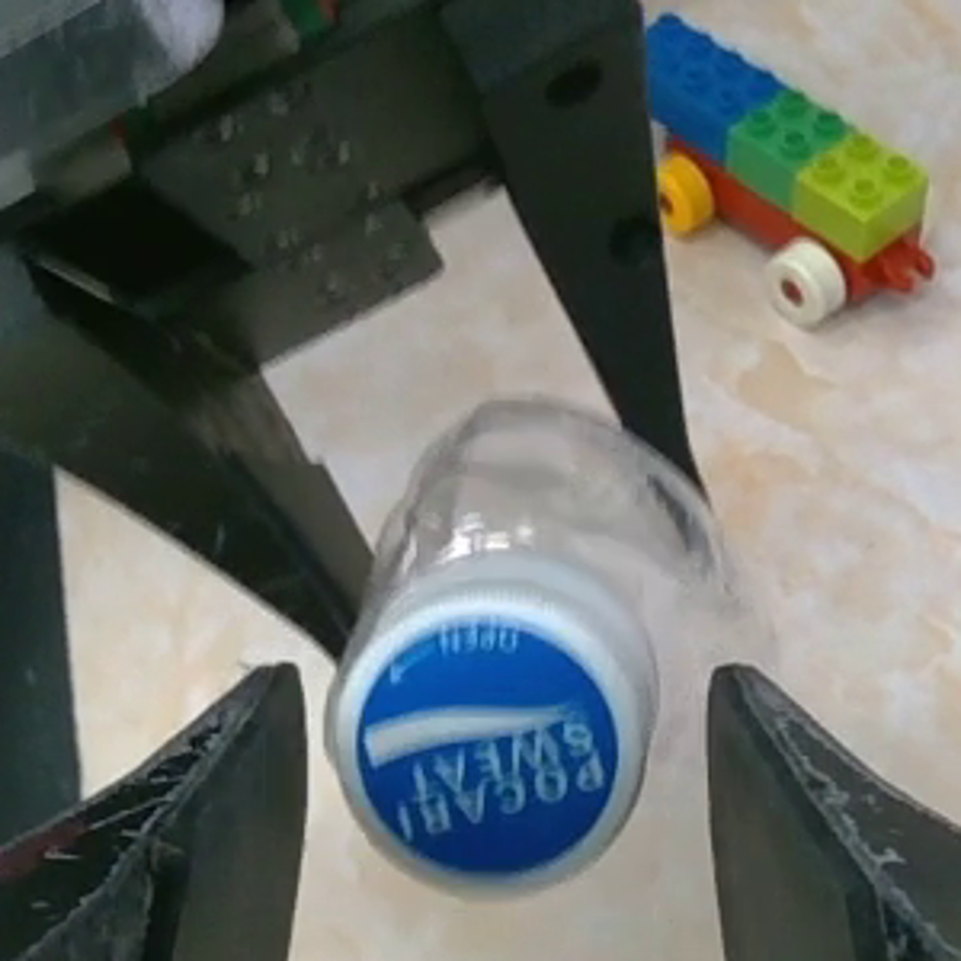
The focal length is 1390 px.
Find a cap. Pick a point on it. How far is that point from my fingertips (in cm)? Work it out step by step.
Where the fingertips would meet: at (508, 700), depth ≈ 14.9 cm
Cap: at (491, 706), depth ≈ 12.8 cm
Ahead = object depth − fingertip depth = 12.8 − 14.9 = -2.1 cm
Right of the fingertips ≈ -0.1 cm
Down from the fingertips ≈ -0.2 cm
Total distance = √(ahead² + right² + down²) = √((-2.1)² + (-0.1)² + (-0.2)²) = 2.1 cm
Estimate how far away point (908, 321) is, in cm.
48.0
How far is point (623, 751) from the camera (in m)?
0.129
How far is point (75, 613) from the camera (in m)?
0.436
